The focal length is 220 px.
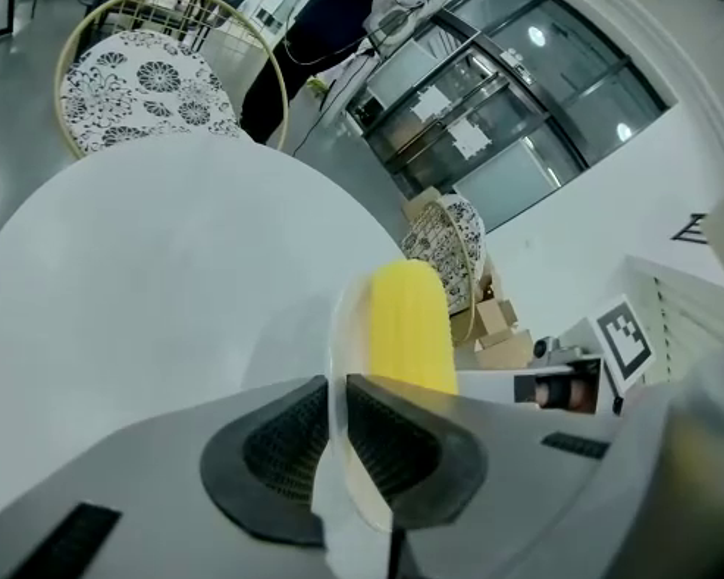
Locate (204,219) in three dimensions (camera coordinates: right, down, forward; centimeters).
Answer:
(-11.8, -5.2, 13.7)

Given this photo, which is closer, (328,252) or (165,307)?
(165,307)

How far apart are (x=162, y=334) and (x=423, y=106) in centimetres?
426.8

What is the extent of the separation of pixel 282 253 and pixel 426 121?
4.04 metres

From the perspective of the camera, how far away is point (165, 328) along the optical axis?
0.10 meters

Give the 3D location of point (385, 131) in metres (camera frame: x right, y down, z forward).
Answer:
(0.465, -2.689, 3.286)

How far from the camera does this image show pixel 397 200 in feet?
10.12

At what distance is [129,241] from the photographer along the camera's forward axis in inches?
3.55

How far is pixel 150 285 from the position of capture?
0.10 m

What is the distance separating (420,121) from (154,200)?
4.11m

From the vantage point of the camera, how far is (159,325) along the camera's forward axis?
0.09 metres

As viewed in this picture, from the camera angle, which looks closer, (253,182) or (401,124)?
(253,182)

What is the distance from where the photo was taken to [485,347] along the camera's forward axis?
273.9 cm

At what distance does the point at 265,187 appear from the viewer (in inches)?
7.77

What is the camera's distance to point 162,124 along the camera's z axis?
0.27 meters

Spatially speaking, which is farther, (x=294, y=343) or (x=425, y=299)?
(x=294, y=343)

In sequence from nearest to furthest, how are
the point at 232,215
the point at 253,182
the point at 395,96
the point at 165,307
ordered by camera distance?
the point at 165,307, the point at 232,215, the point at 253,182, the point at 395,96

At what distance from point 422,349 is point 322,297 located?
106 mm

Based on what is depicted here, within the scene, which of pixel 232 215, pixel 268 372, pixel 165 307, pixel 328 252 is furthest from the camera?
pixel 328 252

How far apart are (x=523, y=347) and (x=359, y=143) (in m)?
3.74

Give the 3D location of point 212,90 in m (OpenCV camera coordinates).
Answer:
(-0.362, -0.496, 0.351)

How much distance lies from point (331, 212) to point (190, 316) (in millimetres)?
206

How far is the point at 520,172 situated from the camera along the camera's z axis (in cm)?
267.3
